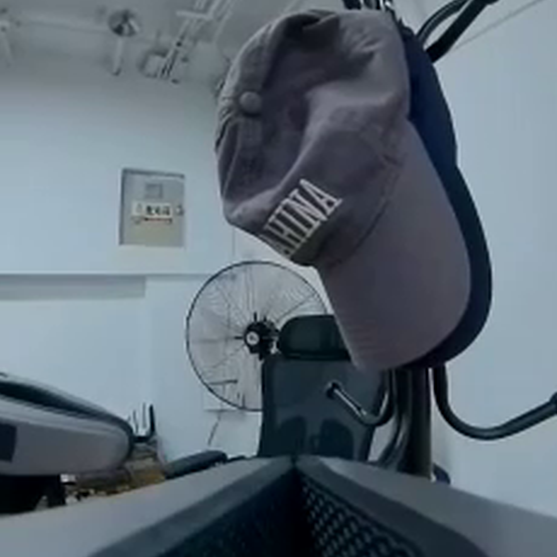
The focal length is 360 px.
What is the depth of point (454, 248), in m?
0.220
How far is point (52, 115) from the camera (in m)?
1.956
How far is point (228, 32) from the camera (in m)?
2.117
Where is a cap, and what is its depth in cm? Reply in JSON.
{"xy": [330, 173], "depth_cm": 21.0}
